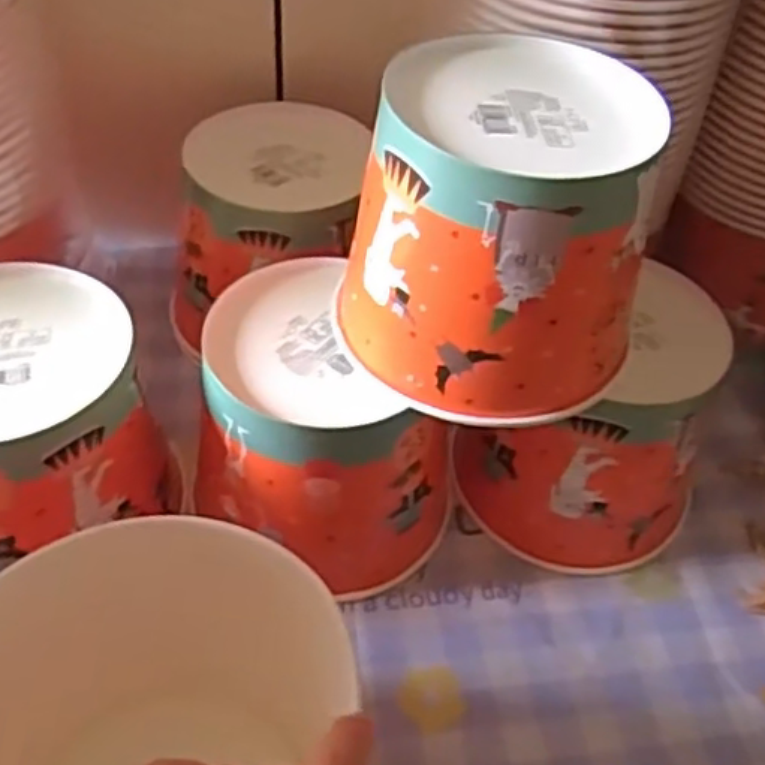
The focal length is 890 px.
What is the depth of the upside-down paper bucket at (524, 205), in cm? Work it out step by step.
Edge pixels: (544, 37), (467, 425)
True span ≈ 20.0 cm
Span in pixels = √((544 − 467)² + (425 − 37)²) = 396 px
Distance from the camera = focal length × true span ÷ span in pixels = 890 × 20.0 ÷ 396 = 44.9 cm
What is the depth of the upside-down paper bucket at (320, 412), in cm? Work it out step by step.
Edge pixels: (341, 257), (341, 601)
True span ≈ 19.9 cm
Span in pixels = 601 − 257 = 344 px
Distance from the camera = focal length × true span ÷ span in pixels = 890 × 19.9 ÷ 344 = 51.5 cm
